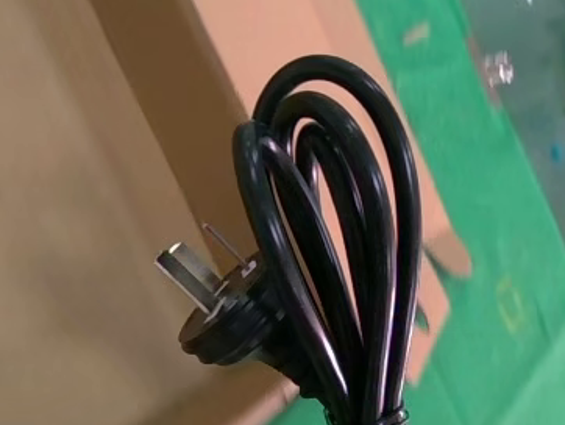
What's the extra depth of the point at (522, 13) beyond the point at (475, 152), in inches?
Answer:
My estimate is 95.5 inches.
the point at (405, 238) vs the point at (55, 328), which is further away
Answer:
The point at (55, 328), by depth.
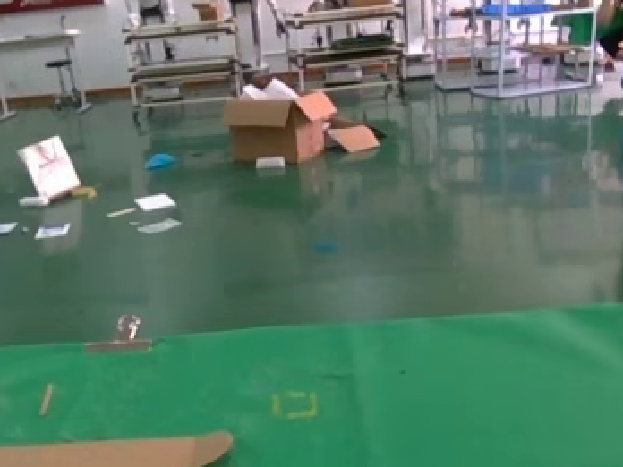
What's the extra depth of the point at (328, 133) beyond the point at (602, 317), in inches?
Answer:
My estimate is 155.4 inches.
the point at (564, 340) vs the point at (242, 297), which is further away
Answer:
The point at (242, 297), by depth.
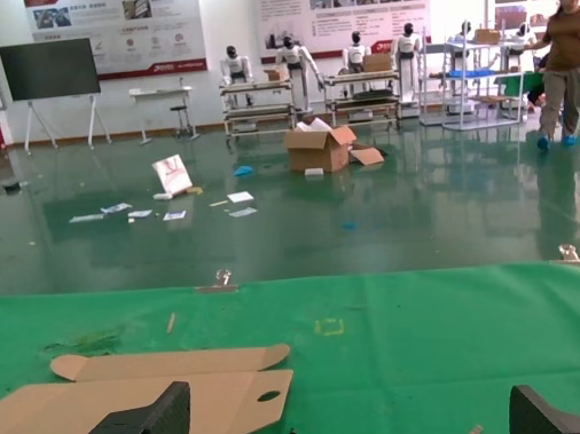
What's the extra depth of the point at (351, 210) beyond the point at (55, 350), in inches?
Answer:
My estimate is 112.6 inches.
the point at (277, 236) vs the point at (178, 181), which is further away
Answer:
The point at (178, 181), by depth.
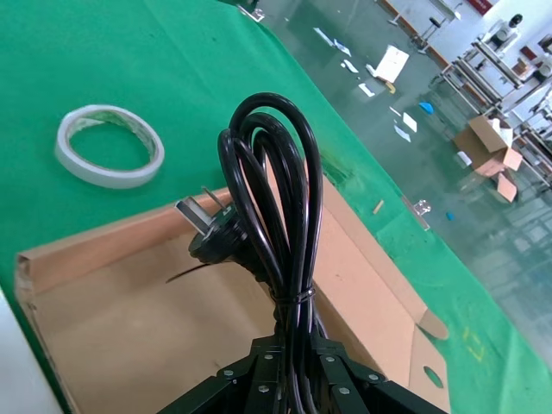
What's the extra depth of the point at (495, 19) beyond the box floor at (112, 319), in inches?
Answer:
My estimate is 213.2 inches.
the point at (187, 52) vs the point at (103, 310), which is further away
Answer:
The point at (187, 52), by depth.
